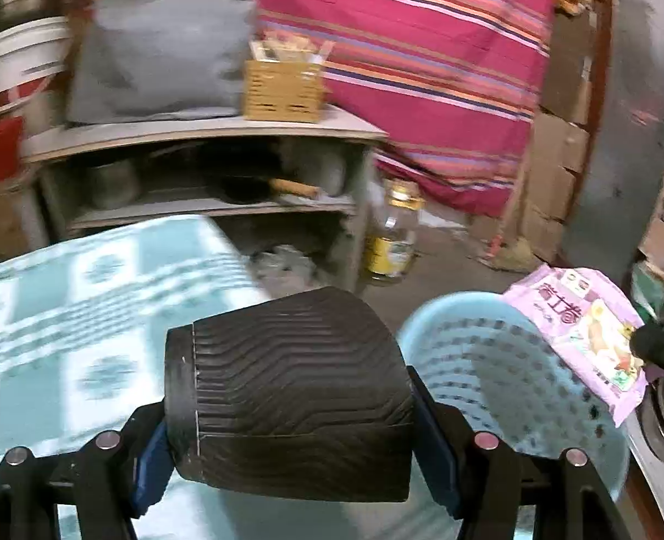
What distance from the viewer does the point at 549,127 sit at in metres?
1.261

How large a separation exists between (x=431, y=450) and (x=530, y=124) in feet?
5.348

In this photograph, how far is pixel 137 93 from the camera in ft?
1.938

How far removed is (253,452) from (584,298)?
0.217 metres

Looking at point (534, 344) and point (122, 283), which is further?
point (534, 344)

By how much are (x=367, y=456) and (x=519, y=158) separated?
162.7cm

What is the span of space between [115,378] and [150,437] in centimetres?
18.6

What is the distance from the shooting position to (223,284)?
30.8cm

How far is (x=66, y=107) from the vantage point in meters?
0.626

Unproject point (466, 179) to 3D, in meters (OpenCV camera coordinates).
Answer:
(0.565, -0.379, 1.307)

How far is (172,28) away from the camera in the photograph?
1.681 ft

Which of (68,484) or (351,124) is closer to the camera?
(68,484)

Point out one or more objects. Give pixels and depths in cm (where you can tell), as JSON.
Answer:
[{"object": "black ribbed paper cup", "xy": [291, 394], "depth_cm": 8.6}, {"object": "green checked tablecloth", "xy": [21, 323], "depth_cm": 22.6}, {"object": "light blue perforated basket", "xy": [472, 323], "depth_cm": 32.8}, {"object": "pink wrapper", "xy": [587, 339]}]

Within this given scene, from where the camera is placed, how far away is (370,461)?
0.084m

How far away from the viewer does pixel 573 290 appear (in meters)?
0.189

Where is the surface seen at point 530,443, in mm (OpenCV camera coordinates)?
(243, 198, 314)

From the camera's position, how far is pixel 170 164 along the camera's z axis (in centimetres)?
84.6

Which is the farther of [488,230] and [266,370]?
[488,230]
